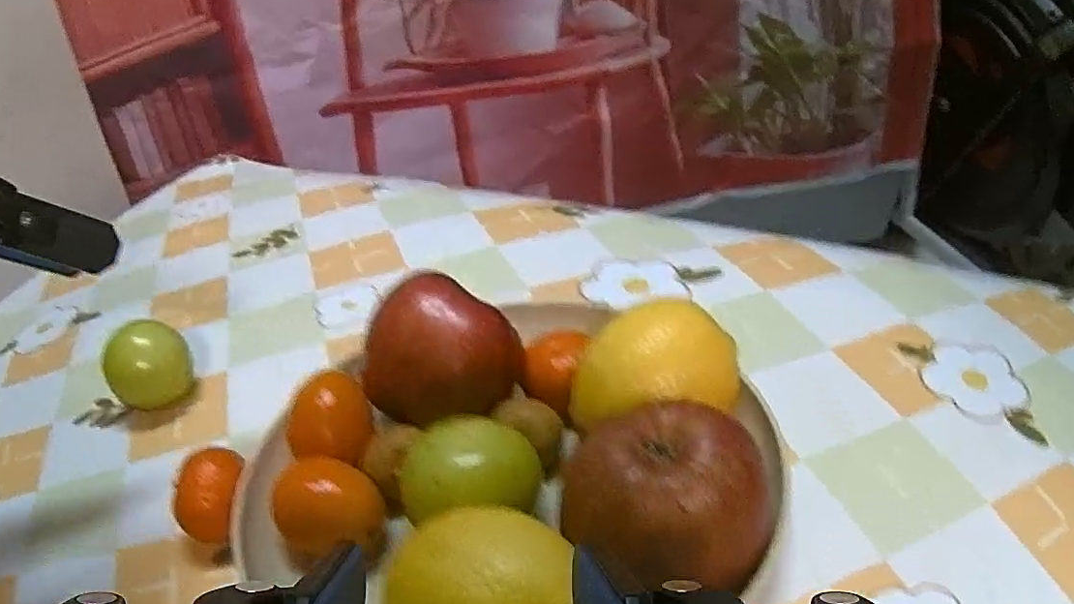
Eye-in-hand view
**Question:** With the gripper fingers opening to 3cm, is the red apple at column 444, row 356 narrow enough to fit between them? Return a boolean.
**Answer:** false

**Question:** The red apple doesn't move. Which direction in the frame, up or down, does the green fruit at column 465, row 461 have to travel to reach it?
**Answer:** up

